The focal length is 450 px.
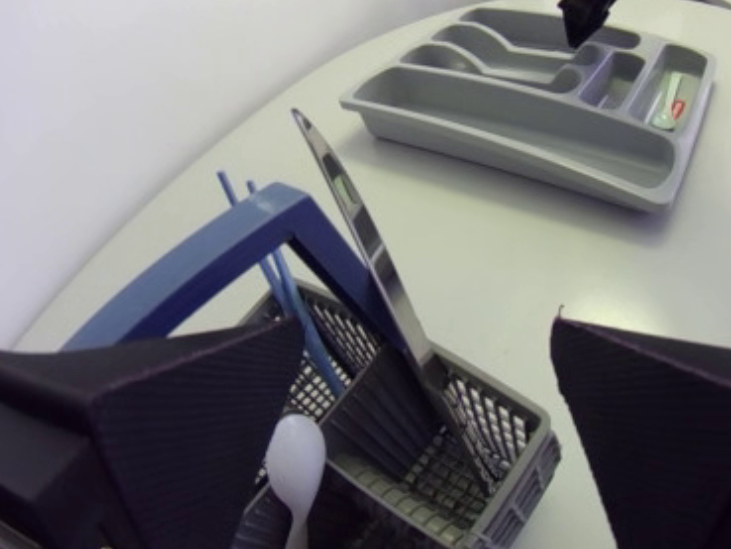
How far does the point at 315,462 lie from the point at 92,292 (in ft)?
1.603

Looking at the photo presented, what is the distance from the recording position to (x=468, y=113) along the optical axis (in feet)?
1.507

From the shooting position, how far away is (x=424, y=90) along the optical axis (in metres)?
0.482

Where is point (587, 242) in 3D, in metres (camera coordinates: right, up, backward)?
(0.171, 0.021, -0.318)

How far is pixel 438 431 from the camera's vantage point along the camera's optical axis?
25.0cm

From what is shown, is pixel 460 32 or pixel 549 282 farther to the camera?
pixel 460 32

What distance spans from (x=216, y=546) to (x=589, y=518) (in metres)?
0.217

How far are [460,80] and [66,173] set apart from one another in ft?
1.744

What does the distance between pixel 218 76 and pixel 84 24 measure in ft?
0.772

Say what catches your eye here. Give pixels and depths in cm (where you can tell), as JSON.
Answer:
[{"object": "grey mesh basket", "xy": [474, 454]}, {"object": "white plastic spoon", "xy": [292, 464], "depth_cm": 15.2}, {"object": "knife", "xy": [381, 264], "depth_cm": 15.1}]

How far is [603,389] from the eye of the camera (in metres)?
0.077

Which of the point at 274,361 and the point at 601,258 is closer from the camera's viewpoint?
the point at 274,361

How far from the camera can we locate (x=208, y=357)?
0.229 ft

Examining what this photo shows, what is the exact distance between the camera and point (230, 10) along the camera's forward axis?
0.582 m

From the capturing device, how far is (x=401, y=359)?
19.1 cm

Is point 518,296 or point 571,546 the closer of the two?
point 571,546

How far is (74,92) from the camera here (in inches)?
18.78

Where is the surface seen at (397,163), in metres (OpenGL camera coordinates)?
(0.032, 0.116, -0.460)
